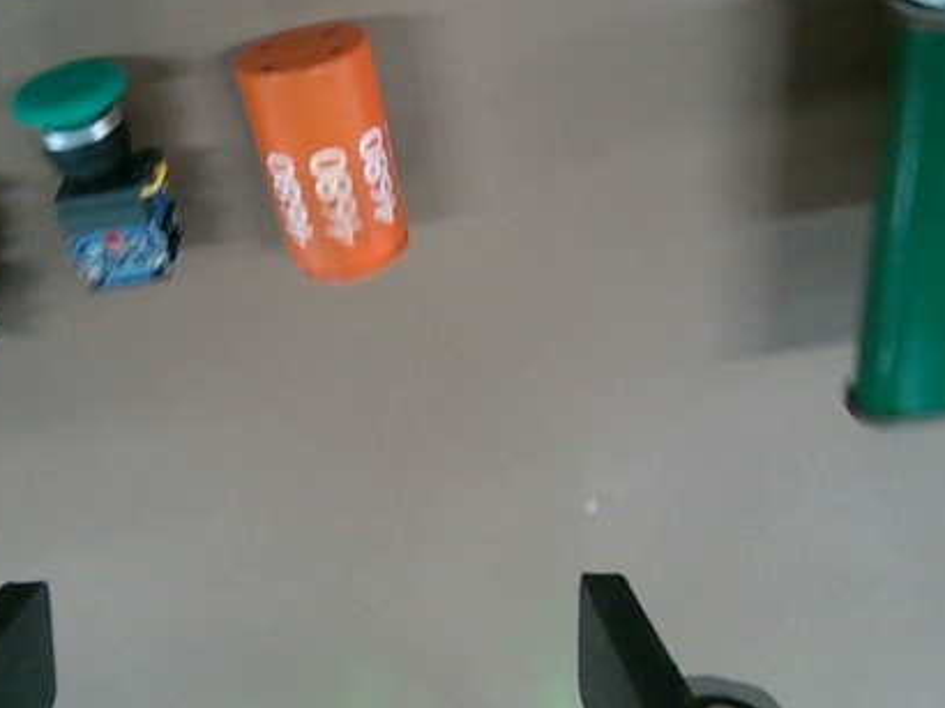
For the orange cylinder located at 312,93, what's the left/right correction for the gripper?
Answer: Left by 0.011 meters.
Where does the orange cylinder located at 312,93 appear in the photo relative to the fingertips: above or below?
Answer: Above.
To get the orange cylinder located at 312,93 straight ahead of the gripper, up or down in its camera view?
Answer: Up.
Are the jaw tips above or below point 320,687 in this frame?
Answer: Above.
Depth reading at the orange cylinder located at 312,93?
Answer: 0.282 meters.
